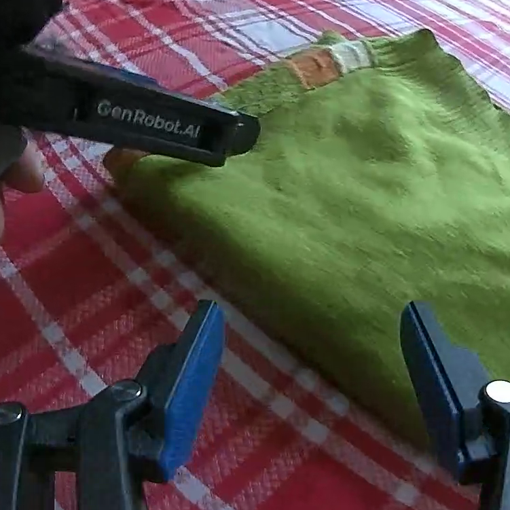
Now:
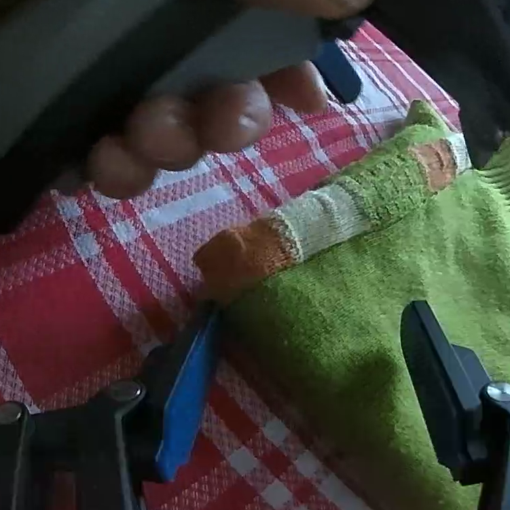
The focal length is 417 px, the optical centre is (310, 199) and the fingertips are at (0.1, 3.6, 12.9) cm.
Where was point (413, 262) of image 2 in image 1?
[270, 136]
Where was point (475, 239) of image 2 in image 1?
[361, 114]
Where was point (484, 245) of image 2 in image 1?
[370, 117]
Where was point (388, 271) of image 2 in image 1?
[254, 150]
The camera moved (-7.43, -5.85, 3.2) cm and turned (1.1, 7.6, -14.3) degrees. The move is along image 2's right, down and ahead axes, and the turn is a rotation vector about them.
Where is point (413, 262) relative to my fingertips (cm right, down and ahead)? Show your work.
Same point in image 1: (270, 136)
Lens distortion: small
With the camera's turn undone = (270, 136) rotated by (-1.1, -7.6, 14.3) degrees = (230, 128)
Disparity in x = 230 - 413 = -183 px
Pixels from centre = 230 - 310 = -80 px
Depth = (focal length × move right - pixels from centre × move ahead) / disparity = (417 × (-7.43) - (-80) × 3.2) / (-183) = (-3098.31 - (-256)) / (-183) = -2842.31 / (-183) = 15.5 cm
Right of the camera = (x - centre x) × depth / focal length = (413 - 310) × 15.5 / 417 = 3.8 cm
Down from the camera = (y - centre y) × depth / focal length = (262 - 199) × 15.5 / 417 = 2.3 cm
From the fingertips = (right, down, depth) - fingertips = (3.8, 2.3, 15.5) - (0.1, 3.6, 12.9) = (3.7, -1.3, 2.6) cm
Would the fingertips close on that exact spot? no
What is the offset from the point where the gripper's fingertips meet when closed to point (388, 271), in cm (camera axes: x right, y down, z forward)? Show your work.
Same point in image 1: (254, 150)
Lens distortion: small
With the camera's turn undone = (254, 150) rotated by (-1.1, -7.6, 14.3) degrees = (210, 137)
Disparity in x = 210 - 388 = -178 px
Pixels from centre = 210 - 310 = -100 px
Depth = (focal length × move right - pixels from centre × move ahead) / disparity = (417 × (-7.43) - (-100) × 3.2) / (-178) = (-3098.31 - (-320)) / (-178) = -2778.31 / (-178) = 15.6 cm
Right of the camera = (x - centre x) × depth / focal length = (388 - 310) × 15.6 / 417 = 2.9 cm
Down from the camera = (y - centre y) × depth / focal length = (271 - 199) × 15.6 / 417 = 2.7 cm
From the fingertips = (right, down, depth) - fingertips = (2.9, 2.7, 15.6) - (0.1, 3.6, 12.9) = (2.8, -0.9, 2.7) cm
Would the fingertips close on that exact spot? no
